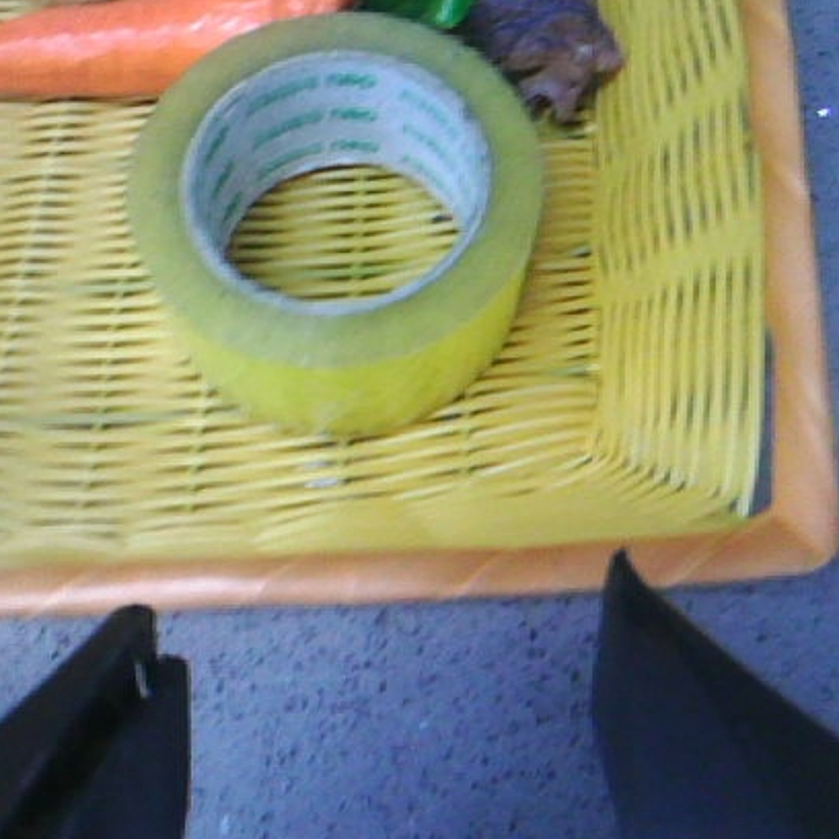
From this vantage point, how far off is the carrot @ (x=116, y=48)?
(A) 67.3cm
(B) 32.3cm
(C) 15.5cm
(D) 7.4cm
B

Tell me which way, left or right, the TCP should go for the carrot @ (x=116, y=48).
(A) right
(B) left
B

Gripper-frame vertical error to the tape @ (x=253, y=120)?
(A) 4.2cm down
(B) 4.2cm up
B

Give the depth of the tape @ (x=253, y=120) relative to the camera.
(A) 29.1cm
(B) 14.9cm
A

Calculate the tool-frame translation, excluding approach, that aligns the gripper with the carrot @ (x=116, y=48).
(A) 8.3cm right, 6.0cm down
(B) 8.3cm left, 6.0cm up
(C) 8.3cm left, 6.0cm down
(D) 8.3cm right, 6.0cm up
B

